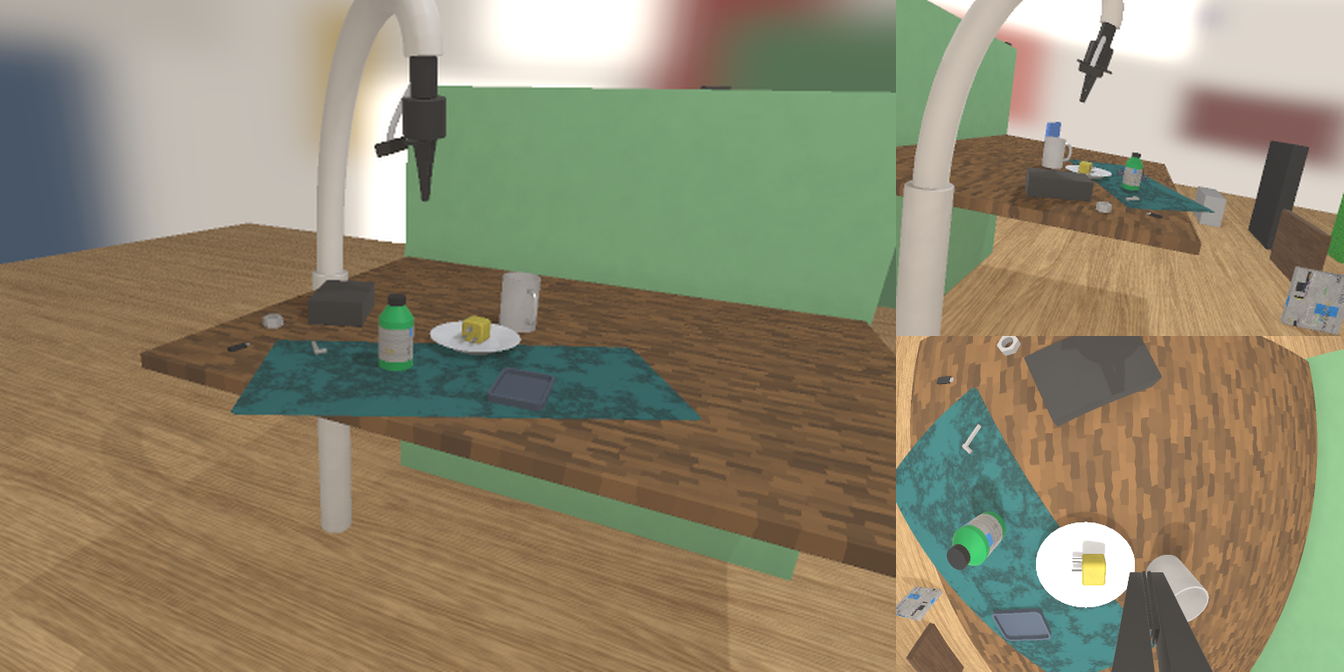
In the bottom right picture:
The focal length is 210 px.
Are the camera and the tray at (1022, 624) more than 53 cm apart? -> no
Camera-to-charger at (1092, 569) range? -> 30.9 cm
How far back from the lens is the bottle at (976, 540)? -> 22.6 cm
